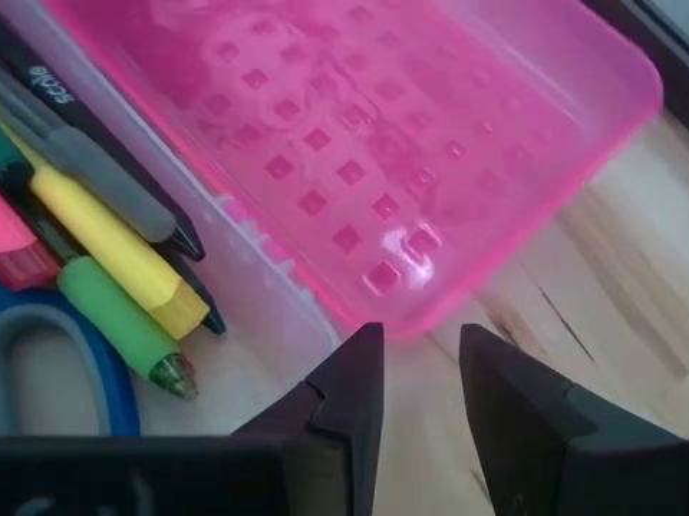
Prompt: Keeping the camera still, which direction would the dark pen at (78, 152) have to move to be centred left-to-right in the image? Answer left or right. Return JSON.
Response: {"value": "right"}

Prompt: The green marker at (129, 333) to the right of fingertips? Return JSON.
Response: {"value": false}

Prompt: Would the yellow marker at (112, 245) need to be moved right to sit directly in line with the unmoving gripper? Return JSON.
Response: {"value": true}

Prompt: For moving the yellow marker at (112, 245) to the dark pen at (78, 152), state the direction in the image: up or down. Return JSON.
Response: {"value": "up"}

